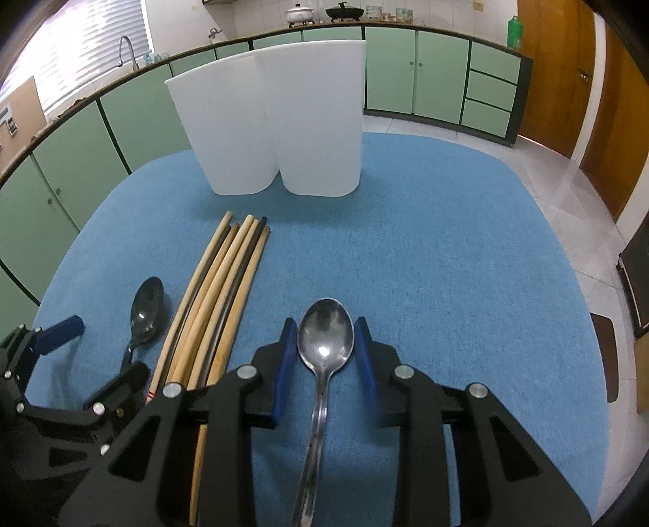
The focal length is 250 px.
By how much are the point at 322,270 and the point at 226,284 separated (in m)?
0.062

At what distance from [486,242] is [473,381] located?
107mm

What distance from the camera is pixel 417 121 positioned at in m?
1.555

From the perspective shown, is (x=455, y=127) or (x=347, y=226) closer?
(x=347, y=226)

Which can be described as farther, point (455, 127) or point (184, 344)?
point (455, 127)

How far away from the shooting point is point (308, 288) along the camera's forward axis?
0.149m

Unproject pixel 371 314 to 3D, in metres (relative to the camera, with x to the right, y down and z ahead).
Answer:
(0.026, 0.027, 0.135)

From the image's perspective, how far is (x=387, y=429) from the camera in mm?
97

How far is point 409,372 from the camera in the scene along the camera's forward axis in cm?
7.9

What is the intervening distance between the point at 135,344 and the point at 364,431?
145 mm

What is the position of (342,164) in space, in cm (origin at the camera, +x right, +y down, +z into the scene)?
(1.3, -8.0, 18.6)

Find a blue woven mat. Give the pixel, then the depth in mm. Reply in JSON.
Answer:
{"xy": [446, 243], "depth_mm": 162}

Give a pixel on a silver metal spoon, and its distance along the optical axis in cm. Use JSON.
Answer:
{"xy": [325, 337], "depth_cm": 12.3}

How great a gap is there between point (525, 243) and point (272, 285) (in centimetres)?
20.4

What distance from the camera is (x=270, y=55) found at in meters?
0.111

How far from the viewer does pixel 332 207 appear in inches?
7.58

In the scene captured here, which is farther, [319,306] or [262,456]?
[319,306]

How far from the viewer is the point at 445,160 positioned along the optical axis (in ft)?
0.769

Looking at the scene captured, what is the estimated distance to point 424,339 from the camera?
4.83 inches
